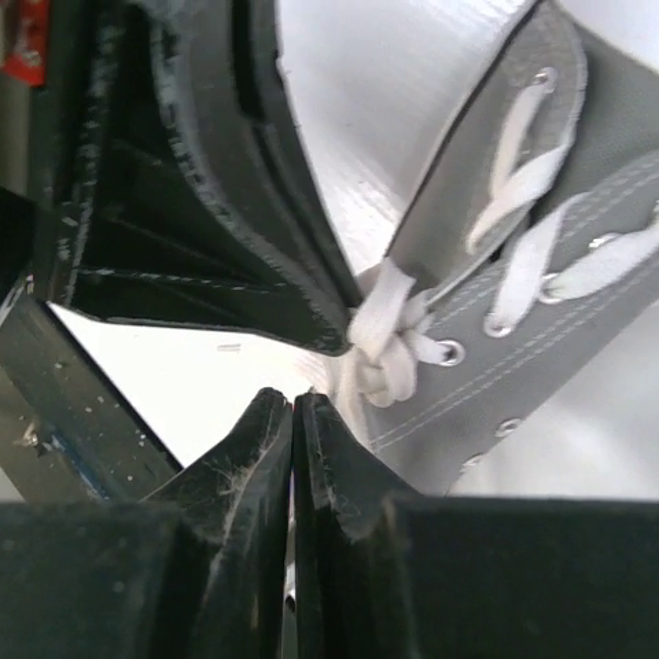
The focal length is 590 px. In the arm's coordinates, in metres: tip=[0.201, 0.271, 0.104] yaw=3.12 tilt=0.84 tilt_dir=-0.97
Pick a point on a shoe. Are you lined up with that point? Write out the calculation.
Shoe: pixel (652, 116)
Where the gripper would land if lowered straight down: (430, 329)
Offset right in the picture ≈ 0.068 m
Offset up in the picture ≈ 0.070 m
Picture right, in the arm's axes = (cos(yaw), sin(yaw)) = (cos(3.12), sin(3.12)) = (-1.000, 0.022)
Picture up, in the arm's axes = (-sin(yaw), cos(yaw)) = (-0.022, -1.000)
Move = offset right × picture right + offset up × picture up = 0.068 × (-1.000, 0.022) + 0.070 × (-0.022, -1.000) = (-0.070, -0.069) m
New position = tip + move = (0.201, 0.271) + (-0.070, -0.069) = (0.131, 0.202) m
Distance to move = √((-0.070)² + (-0.069)²) = 0.098 m
Lined up (within 0.02 m)? 0.098 ≥ 0.02, so no
